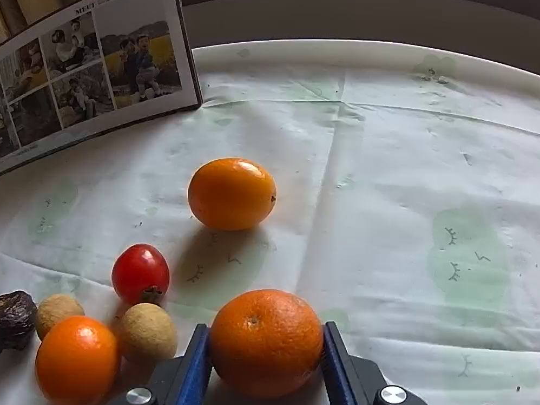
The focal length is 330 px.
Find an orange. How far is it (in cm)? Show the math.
Location: (267, 335)
Opposite edges: (209, 343), (322, 343)
Size in pixels = 322 - 209 = 113 px
Real size ≈ 3.7 cm
Depth = focal length × real size / size in pixels = 330 × 3.7 / 113 = 10.8 cm
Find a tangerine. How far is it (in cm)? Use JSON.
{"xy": [78, 355], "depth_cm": 10.6}
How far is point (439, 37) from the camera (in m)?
0.444
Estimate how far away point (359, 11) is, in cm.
46.3
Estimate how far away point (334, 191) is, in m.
0.182
